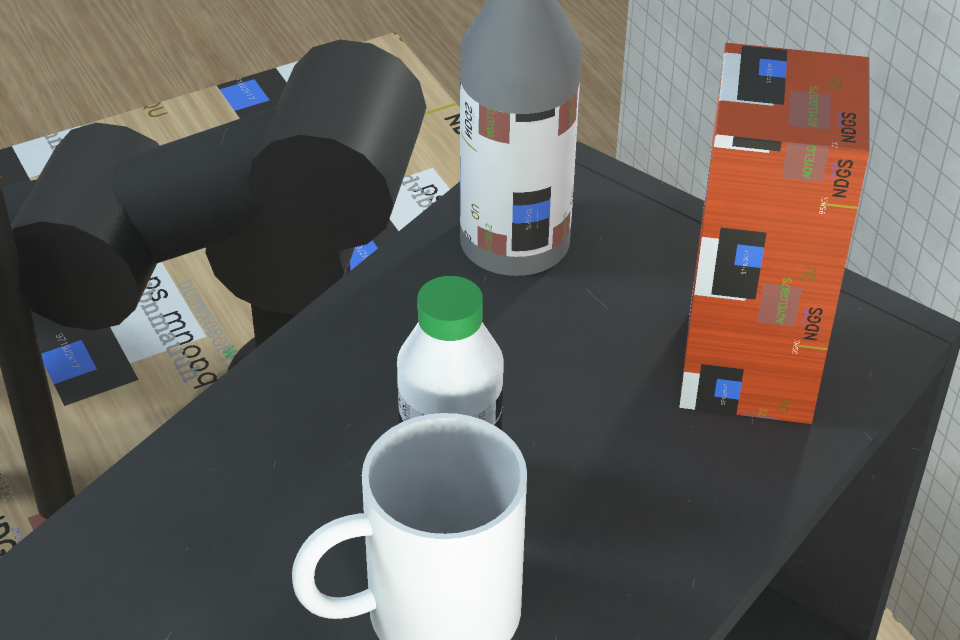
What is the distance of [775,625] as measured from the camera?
1181 mm

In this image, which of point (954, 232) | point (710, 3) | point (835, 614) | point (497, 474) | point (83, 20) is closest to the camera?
point (497, 474)

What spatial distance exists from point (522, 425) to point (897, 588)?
3.090 feet

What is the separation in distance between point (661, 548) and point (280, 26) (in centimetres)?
201.9

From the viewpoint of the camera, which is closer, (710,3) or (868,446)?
(868,446)

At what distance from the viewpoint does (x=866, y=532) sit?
1108 mm

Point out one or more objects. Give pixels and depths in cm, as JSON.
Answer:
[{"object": "mug", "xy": [427, 569], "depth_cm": 76.1}]

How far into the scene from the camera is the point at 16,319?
1124 mm

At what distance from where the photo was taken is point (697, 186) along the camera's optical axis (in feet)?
6.06

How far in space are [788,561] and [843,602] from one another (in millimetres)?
45

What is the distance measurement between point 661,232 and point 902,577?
0.83 meters

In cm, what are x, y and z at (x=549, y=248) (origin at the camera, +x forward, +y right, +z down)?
(100.1, 4.0, -4.1)

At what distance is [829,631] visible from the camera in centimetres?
117.8

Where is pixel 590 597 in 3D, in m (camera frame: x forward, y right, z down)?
(0.844, 0.054, 0.135)

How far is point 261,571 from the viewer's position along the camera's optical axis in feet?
2.80

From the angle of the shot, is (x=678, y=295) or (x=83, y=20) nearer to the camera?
(x=678, y=295)

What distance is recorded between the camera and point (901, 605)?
5.756 feet

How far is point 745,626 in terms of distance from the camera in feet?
3.87
